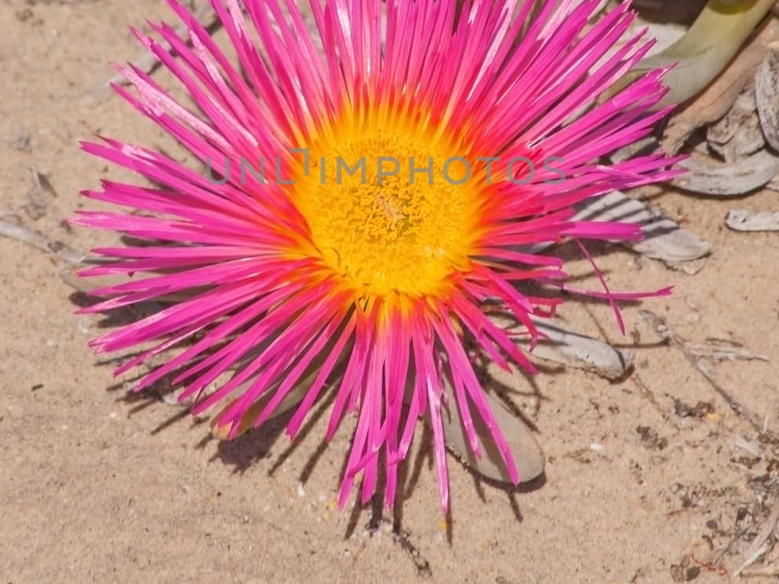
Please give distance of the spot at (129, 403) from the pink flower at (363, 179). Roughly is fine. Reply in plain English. The real-world distance between the spot at (129, 403) and the pink flower at (363, 179) is approximately 2 inches.
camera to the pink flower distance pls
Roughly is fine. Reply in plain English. The pink flower sits 12 inches from the camera.
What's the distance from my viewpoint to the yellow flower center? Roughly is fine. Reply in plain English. The distance from the camera to the yellow flower center is 11 inches.
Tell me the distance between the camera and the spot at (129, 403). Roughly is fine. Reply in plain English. The depth of the spot at (129, 403) is 12 inches.
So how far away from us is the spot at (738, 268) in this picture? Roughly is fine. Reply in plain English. As far as I can tell, the spot at (738, 268) is 12 inches from the camera.
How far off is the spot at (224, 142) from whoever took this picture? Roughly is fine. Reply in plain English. The scene depth at the spot at (224, 142) is 11 inches.
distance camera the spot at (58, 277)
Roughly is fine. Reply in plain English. The spot at (58, 277) sits 12 inches from the camera.
